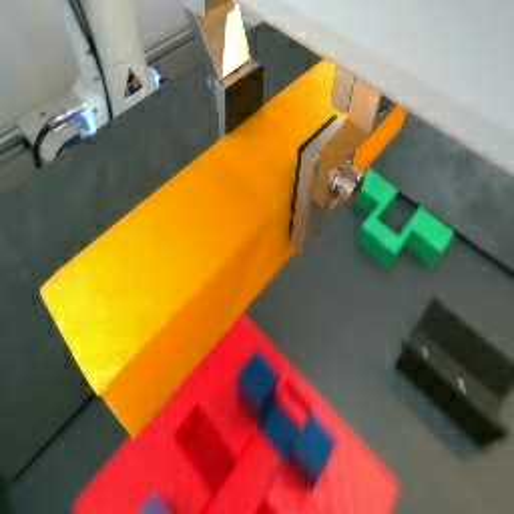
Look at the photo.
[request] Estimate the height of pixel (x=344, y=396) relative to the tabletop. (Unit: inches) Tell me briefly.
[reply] Its height is 0.0 inches.
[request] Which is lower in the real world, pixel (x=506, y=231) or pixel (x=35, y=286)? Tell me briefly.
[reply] It's pixel (x=506, y=231).
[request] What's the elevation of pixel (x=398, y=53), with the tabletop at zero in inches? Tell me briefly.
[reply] Its height is 14.9 inches.
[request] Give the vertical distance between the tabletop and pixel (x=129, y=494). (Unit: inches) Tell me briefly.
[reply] It's 2.2 inches up.
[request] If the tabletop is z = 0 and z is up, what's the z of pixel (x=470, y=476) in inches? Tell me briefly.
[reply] Its height is 0.0 inches.
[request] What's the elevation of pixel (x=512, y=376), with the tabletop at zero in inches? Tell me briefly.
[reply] It's 1.2 inches up.
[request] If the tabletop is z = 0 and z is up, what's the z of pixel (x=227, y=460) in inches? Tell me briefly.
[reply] It's 0.6 inches up.
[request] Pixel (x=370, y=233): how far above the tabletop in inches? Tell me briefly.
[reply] It's 1.1 inches up.
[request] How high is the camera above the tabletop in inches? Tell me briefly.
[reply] The camera is at 16.0 inches.
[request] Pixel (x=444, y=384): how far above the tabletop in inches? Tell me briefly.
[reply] It's 1.6 inches up.
